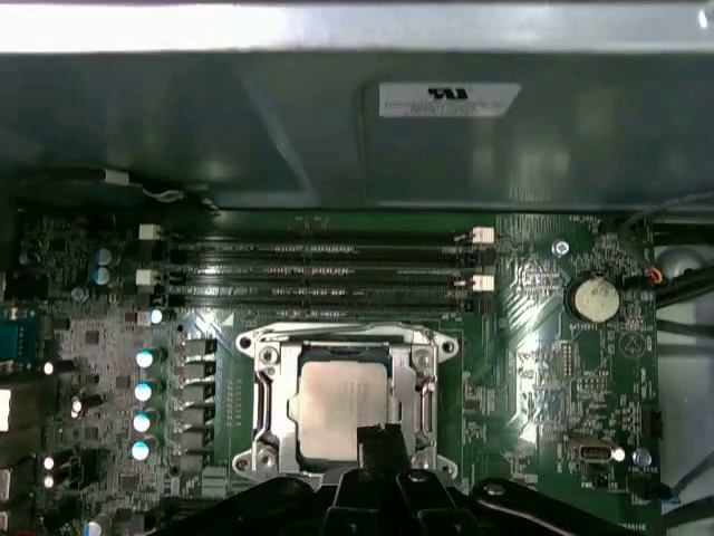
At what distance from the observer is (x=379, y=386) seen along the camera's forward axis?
19.6cm

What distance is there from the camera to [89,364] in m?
0.209

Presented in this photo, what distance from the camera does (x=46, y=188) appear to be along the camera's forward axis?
0.172m

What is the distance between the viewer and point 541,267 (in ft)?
0.673

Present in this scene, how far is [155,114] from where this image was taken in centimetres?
11.7

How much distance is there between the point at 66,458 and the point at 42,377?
3.9 centimetres

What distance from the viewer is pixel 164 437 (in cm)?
20.5

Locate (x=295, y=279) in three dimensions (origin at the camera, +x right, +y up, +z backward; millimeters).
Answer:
(-28, -3, -206)

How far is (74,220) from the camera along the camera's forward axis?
0.214 meters

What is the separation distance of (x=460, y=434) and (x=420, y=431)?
0.065 ft

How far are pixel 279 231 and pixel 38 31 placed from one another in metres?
0.128

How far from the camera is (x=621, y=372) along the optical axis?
0.201m

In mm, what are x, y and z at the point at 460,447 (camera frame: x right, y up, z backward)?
(48, -79, -201)

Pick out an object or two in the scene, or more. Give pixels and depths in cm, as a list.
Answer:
- green motherboard (536,335): 20.3 cm
- socket (343,404): 19.6 cm
- round coin battery (591,297): 19.8 cm

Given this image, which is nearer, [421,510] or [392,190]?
[421,510]

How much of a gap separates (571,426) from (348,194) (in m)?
0.145

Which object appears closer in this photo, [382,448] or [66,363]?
[382,448]

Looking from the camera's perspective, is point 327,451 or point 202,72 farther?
point 327,451
